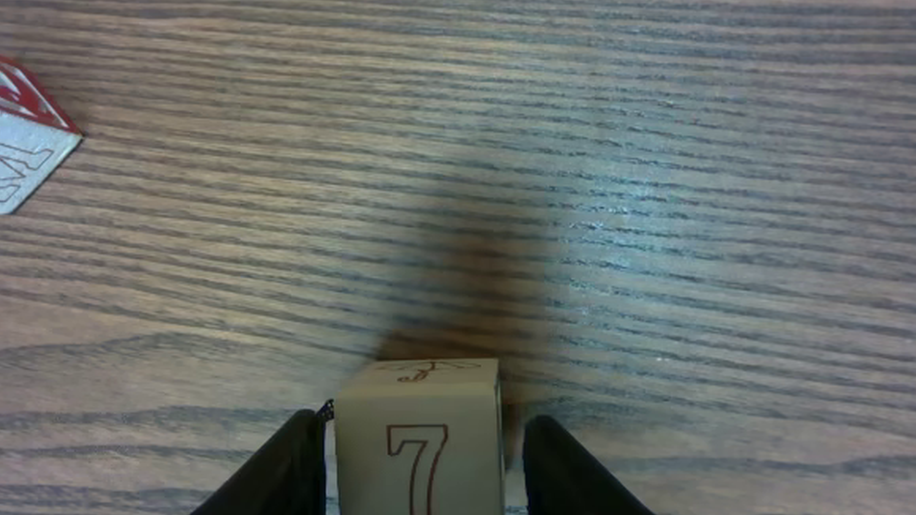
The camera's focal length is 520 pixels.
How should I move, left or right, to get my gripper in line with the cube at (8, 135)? Left.
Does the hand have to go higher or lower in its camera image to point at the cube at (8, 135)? Up.
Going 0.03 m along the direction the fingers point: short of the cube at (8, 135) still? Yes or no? Yes.
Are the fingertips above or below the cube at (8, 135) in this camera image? Below.
